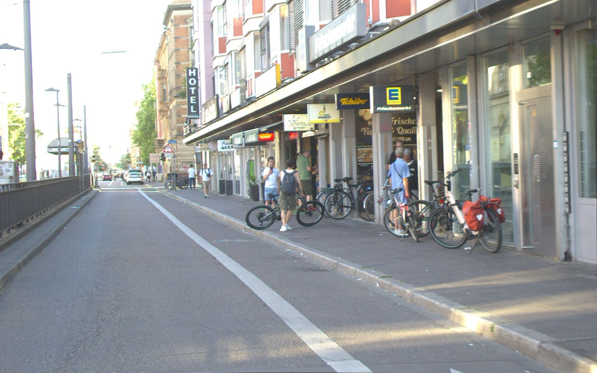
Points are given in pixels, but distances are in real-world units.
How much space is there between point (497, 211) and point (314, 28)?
592 inches

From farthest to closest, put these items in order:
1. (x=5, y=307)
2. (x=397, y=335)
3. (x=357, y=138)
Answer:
(x=357, y=138)
(x=5, y=307)
(x=397, y=335)

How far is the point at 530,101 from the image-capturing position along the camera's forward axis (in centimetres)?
1481

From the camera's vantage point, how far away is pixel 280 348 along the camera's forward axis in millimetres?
9145

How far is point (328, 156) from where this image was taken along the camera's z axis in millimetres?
30117

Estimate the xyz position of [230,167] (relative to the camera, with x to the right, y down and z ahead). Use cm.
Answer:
(-372, -85, 5988)

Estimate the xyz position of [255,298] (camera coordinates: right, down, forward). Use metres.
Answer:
(-0.48, 1.34, 12.48)

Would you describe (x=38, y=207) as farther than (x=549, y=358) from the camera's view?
Yes

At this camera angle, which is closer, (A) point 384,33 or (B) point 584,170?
(B) point 584,170

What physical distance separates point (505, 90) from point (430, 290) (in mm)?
6978

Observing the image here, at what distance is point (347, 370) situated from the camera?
8.19 metres

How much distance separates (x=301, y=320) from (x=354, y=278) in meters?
4.16

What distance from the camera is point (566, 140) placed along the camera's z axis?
1349 centimetres

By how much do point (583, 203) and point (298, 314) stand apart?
173 inches

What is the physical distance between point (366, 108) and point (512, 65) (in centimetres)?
540

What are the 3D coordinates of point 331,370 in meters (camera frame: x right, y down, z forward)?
(0.27, 1.43, 8.17)

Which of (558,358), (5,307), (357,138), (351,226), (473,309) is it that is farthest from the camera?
(357,138)

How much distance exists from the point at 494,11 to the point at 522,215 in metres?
3.56

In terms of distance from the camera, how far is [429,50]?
54.2ft

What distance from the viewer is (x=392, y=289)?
12939 mm

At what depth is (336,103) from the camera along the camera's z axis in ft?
87.9

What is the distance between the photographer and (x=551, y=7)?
1178 centimetres

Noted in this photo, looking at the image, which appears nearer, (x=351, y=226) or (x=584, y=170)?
(x=584, y=170)
